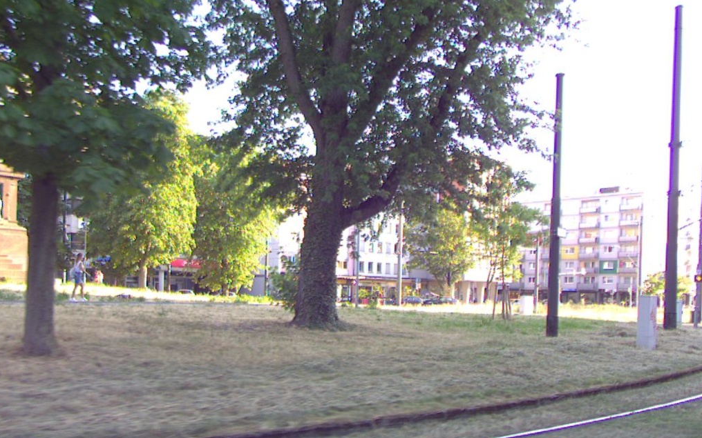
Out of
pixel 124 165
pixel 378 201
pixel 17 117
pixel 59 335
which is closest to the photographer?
pixel 17 117

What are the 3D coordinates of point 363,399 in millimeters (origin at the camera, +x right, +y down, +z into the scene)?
(132, 1974, 7684)

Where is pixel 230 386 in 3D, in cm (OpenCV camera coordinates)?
(-136, 181, 745)

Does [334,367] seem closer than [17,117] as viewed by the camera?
No

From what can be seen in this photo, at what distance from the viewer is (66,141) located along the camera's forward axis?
7571mm

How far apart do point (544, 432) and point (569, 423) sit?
0.66 metres

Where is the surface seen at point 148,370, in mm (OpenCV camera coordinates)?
(-2494, 1785, 8034)

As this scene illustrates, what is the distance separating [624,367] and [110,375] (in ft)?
29.8

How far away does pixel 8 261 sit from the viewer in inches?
1187

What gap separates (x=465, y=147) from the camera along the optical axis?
53.7 feet

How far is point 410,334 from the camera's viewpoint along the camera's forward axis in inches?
588

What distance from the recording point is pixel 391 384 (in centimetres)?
850

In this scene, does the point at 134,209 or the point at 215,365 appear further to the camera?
the point at 134,209

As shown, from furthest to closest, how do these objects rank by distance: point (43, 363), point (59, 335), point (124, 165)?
point (59, 335) > point (124, 165) > point (43, 363)

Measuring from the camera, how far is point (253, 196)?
1810 cm

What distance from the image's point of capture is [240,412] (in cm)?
657

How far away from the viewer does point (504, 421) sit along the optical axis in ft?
25.1

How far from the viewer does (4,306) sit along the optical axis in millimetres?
15426

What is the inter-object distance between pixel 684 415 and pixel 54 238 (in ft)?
27.1

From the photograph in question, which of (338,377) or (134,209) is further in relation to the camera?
(134,209)

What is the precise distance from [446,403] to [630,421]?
6.67 ft

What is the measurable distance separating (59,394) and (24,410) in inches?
22.4

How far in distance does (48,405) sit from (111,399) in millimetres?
624
